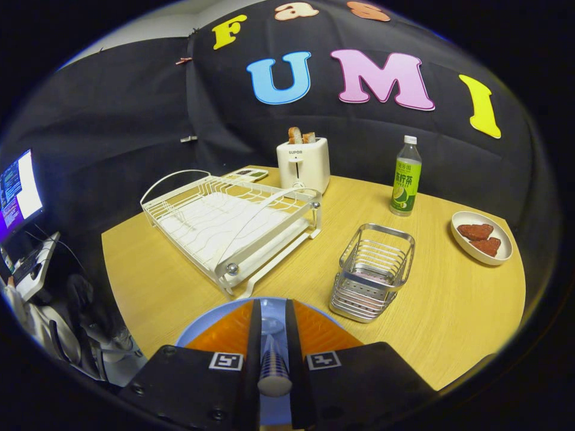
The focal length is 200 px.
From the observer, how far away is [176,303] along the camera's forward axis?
256 millimetres

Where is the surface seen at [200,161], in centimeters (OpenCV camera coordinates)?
(-51.8, -38.0, 106.9)

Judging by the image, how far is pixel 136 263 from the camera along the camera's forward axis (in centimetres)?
35.6

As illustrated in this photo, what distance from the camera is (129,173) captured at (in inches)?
29.44

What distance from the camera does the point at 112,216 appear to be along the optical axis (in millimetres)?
721

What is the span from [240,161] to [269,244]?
79.1cm

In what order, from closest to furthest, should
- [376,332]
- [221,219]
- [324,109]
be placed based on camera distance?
[376,332]
[221,219]
[324,109]

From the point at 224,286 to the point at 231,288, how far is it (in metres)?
0.044

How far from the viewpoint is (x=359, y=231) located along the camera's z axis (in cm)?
24.5

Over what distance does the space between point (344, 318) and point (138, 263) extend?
0.452m

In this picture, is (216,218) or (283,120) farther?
(283,120)

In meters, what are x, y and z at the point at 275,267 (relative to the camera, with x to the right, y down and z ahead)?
(-0.019, 0.101, 0.324)

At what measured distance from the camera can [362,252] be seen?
1.066ft

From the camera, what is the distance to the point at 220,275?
0.730 feet

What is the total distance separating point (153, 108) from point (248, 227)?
97.6cm

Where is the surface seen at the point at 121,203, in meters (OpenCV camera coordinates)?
(-0.862, -0.083, 0.752)

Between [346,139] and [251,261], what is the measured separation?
61.5cm

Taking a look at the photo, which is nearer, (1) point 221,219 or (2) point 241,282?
(2) point 241,282

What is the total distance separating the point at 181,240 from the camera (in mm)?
400

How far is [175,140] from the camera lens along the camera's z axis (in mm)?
903

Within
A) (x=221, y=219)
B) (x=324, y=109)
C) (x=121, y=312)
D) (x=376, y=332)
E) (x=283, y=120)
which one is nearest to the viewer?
(x=376, y=332)

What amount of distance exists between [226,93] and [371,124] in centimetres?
73.5

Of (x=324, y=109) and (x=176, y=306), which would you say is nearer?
(x=176, y=306)
